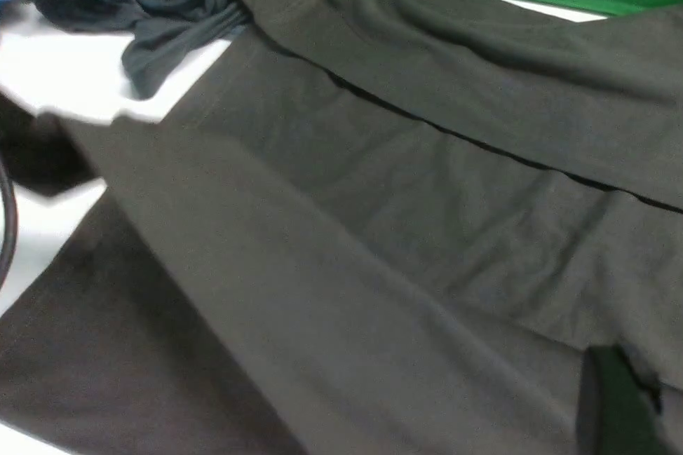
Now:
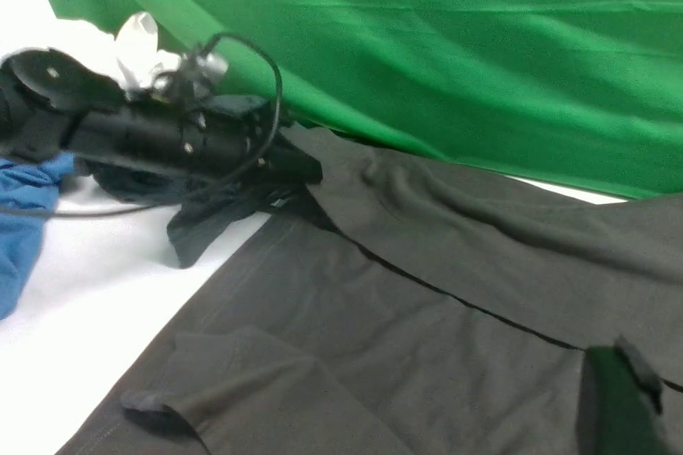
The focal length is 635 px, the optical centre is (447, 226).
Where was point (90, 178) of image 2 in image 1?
[31, 6]
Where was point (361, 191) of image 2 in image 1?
[326, 14]
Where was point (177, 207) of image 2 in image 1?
[129, 36]
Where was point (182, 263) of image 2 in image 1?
[141, 95]
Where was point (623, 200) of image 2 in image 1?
[604, 17]
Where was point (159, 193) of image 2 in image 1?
[109, 21]
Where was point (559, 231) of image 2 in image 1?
[537, 51]
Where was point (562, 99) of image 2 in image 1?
out of view
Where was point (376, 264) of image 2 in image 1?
[346, 91]
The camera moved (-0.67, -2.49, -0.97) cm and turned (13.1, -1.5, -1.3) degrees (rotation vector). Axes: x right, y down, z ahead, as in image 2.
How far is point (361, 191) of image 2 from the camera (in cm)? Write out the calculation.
Same point in image 1: (326, 14)
Lens distortion: small
Without the rotation = (326, 14) rotated by (-13.1, 1.5, 1.3) degrees = (352, 165)
Shift in y = 165 − 191 = -26 px
Pixels from centre = 165 − 226 = -61 px
Depth = (focal length × move down − pixels from centre × move ahead) / shift = (635 × (-2.49) − (-61) × (-0.97)) / (-26) = (-1581.15 − 59.17) / (-26) = -1640.32 / (-26) = 63.1 cm
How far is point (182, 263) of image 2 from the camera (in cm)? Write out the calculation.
Same point in image 1: (141, 95)
Lens distortion: small
Without the rotation = (141, 95) rotated by (-13.1, 1.5, 1.3) degrees = (169, 236)
Shift in y = 236 − 263 = -27 px
Pixels from centre = 236 − 226 = 10 px
Depth = (focal length × move down − pixels from centre × move ahead) / shift = (635 × (-2.49) − 10 × (-0.97)) / (-27) = (-1581.15 − (-9.7)) / (-27) = -1571.45 / (-27) = 58.2 cm
